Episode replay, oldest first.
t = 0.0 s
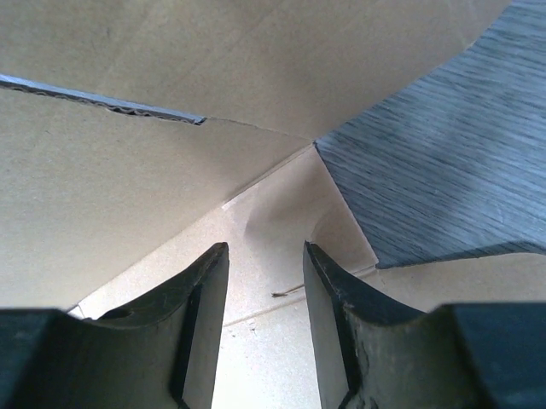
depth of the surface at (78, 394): 41mm
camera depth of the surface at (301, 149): 143mm
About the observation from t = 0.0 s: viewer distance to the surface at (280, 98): 97mm
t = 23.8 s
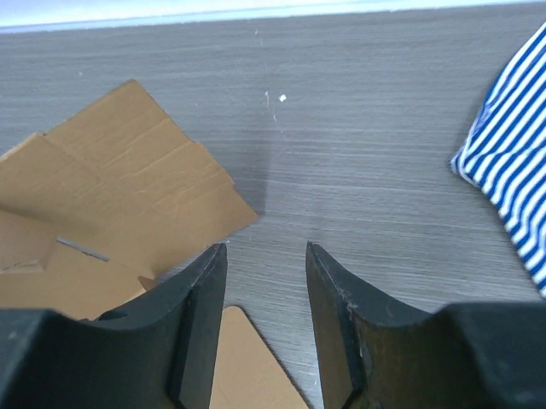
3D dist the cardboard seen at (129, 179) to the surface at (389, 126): 242mm
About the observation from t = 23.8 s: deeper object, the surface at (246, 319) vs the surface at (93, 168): The surface at (246, 319)
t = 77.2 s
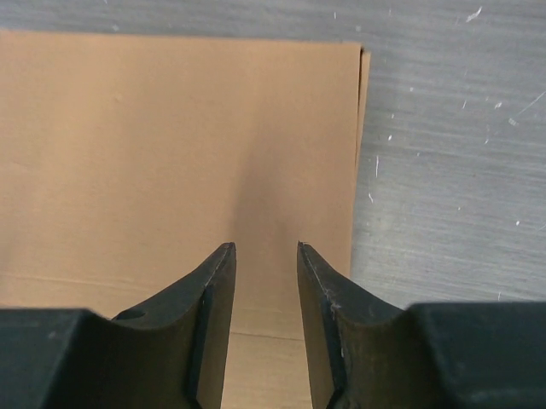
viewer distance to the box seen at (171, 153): 215mm
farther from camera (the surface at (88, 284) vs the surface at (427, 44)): The surface at (427, 44)
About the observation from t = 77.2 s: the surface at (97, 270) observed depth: 211mm
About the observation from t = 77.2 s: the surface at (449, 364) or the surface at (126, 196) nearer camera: The surface at (449, 364)
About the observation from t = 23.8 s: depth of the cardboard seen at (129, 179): 222mm
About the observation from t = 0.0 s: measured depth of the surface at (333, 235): 147mm
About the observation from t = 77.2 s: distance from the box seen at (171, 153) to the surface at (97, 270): 88mm
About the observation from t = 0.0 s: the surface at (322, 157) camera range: 141mm
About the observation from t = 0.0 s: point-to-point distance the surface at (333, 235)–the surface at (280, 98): 71mm
